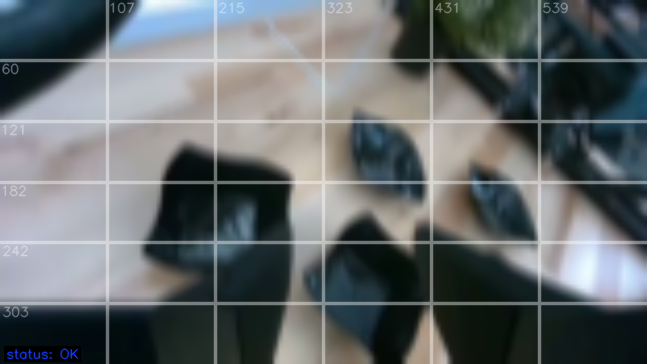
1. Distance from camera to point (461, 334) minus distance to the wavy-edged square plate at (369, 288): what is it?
-7.2 inches.
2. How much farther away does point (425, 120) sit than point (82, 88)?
7.2 inches.
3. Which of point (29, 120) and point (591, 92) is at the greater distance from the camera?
Point (591, 92).
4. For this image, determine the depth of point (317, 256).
10.7 inches.
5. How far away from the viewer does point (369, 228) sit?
10.3 inches.
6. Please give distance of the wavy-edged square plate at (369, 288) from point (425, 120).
10.4 inches.
